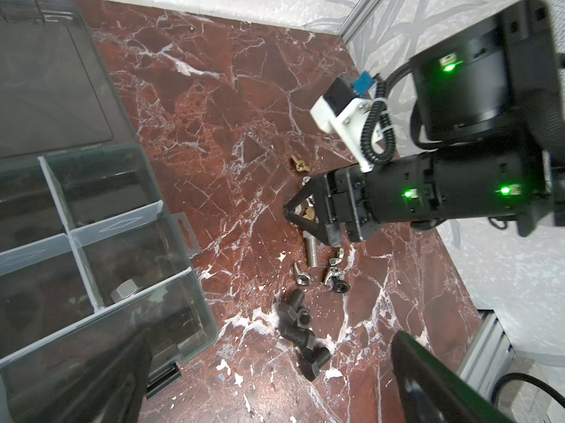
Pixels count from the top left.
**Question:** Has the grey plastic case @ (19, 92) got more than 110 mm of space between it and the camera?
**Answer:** yes

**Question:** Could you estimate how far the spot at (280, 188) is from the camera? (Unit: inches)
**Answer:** ~14.4 in

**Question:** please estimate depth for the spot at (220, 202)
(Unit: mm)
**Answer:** ~310 mm

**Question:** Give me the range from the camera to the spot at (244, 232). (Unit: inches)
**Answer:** ~12.4 in

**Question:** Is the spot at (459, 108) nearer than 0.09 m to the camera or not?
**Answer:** no

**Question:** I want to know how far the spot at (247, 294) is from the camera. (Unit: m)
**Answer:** ~0.293 m

